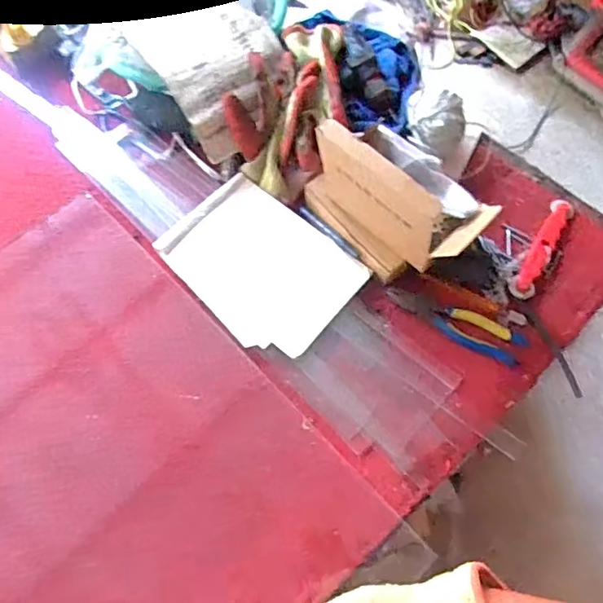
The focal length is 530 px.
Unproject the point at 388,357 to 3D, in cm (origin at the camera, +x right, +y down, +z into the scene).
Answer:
(11.7, 7.5, 70.7)

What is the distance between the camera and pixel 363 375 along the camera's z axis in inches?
27.49

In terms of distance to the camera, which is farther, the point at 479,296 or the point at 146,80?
the point at 146,80

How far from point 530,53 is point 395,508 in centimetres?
204.3

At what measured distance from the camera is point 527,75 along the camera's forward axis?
2.09 metres

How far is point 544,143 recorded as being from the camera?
1.99 meters

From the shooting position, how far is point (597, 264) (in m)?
0.77

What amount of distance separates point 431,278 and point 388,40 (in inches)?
17.11

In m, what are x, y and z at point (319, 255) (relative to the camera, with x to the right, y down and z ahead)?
(0.025, -0.067, 0.762)

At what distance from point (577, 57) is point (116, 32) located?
1.93 m

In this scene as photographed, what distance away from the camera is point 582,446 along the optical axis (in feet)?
4.83

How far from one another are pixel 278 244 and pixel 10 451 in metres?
0.49

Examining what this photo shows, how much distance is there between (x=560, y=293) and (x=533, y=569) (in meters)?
0.98

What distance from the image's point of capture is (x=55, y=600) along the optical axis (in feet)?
2.25

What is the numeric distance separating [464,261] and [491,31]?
6.321 feet

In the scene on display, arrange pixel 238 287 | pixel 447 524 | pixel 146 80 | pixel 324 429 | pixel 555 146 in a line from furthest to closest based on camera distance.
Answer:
1. pixel 555 146
2. pixel 447 524
3. pixel 146 80
4. pixel 238 287
5. pixel 324 429

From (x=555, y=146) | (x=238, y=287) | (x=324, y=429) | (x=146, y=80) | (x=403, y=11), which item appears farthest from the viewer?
(x=403, y=11)

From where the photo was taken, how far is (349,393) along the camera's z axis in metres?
0.69

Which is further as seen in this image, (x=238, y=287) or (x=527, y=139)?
(x=527, y=139)

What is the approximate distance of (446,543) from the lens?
136.9 centimetres

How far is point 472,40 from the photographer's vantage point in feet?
7.24

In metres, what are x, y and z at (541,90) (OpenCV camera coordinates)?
(0.938, -0.827, 2.058)

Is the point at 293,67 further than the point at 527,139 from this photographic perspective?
No
